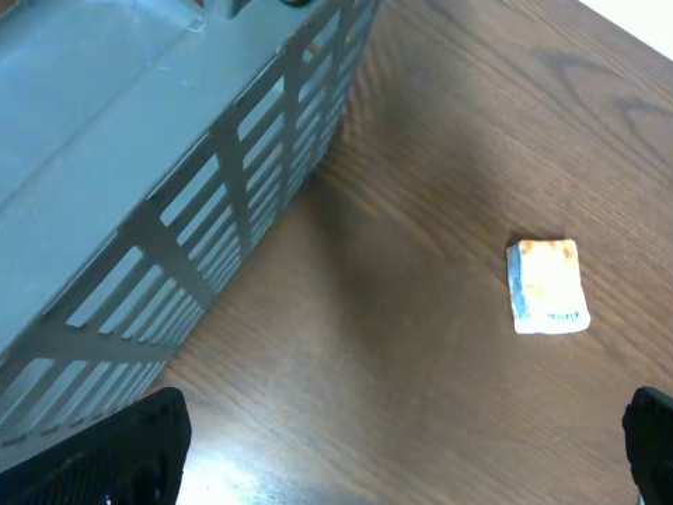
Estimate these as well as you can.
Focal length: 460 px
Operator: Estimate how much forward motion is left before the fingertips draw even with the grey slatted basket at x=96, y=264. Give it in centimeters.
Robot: ~3.2 centimeters
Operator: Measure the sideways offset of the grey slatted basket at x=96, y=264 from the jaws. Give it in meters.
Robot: left: 0.078 meters
